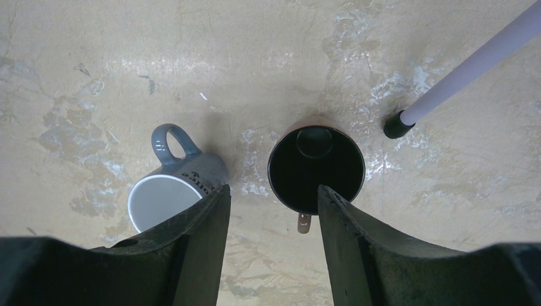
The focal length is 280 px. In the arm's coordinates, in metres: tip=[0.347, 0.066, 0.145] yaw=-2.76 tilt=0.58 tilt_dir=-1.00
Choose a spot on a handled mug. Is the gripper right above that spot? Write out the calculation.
Handled mug: at (172, 184)
Where the gripper would land: (284, 167)
Gap right in the image ~ -0.082 m
Gap up in the image ~ -0.009 m
Image right, in the arm's axes = (cos(yaw), sin(yaw)) = (cos(-2.76), sin(-2.76)) = (-0.928, -0.372)
Image up, in the arm's axes = (-sin(yaw), cos(yaw)) = (0.372, -0.928)
Move = gap right * image right + gap up * image up = -0.082 * (-0.928, -0.372) + (-0.009) * (0.372, -0.928) = (0.073, 0.039) m
Target = tip + move = (0.347, 0.066) + (0.073, 0.039) = (0.420, 0.105) m
Length of the move = sqrt(0.073**2 + 0.039**2) = 0.083 m
Lined up (within 0.02 m)? 0.083 >= 0.02, so no
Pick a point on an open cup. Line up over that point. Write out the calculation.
Open cup: at (315, 167)
Where the gripper would land: (284, 167)
Gap right in the image ~ 0.025 m
Gap up in the image ~ -0.012 m
Image right, in the arm's axes = (cos(yaw), sin(yaw)) = (cos(-2.76), sin(-2.76)) = (-0.928, -0.372)
Image up, in the arm's axes = (-sin(yaw), cos(yaw)) = (0.372, -0.928)
Move = gap right * image right + gap up * image up = 0.025 * (-0.928, -0.372) + (-0.012) * (0.372, -0.928) = (-0.028, 0.002) m
Target = tip + move = (0.347, 0.066) + (-0.028, 0.002) = (0.319, 0.068) m
Length of the move = sqrt((-0.028)**2 + 0.002**2) = 0.028 m
Lined up already (within 0.02 m)? 0.028 >= 0.02, so no
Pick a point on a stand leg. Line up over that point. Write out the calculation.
Stand leg: at (455, 83)
Where the gripper would land: (284, 167)
Gap right in the image ~ 0.111 m
Gap up in the image ~ 0.065 m
Image right, in the arm's axes = (cos(yaw), sin(yaw)) = (cos(-2.76), sin(-2.76)) = (-0.928, -0.372)
Image up, in the arm's axes = (-sin(yaw), cos(yaw)) = (0.372, -0.928)
Move = gap right * image right + gap up * image up = 0.111 * (-0.928, -0.372) + 0.065 * (0.372, -0.928) = (-0.079, -0.102) m
Target = tip + move = (0.347, 0.066) + (-0.079, -0.102) = (0.268, -0.036) m
Length of the move = sqrt((-0.079)**2 + (-0.102)**2) = 0.129 m
Lined up already (within 0.02 m)? 0.129 >= 0.02, so no
